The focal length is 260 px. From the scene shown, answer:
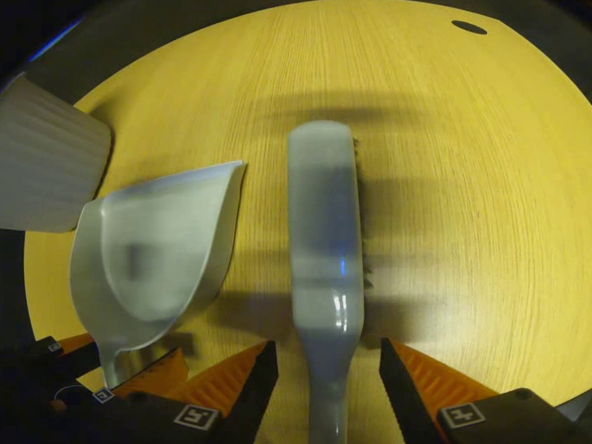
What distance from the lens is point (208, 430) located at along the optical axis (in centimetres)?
4.4

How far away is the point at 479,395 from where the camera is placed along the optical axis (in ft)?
0.169

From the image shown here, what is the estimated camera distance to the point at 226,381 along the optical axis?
0.257 ft

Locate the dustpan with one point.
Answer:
[154,253]

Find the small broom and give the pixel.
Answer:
[325, 222]

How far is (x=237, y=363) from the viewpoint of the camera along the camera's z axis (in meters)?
0.094

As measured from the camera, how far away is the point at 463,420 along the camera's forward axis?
0.038 metres
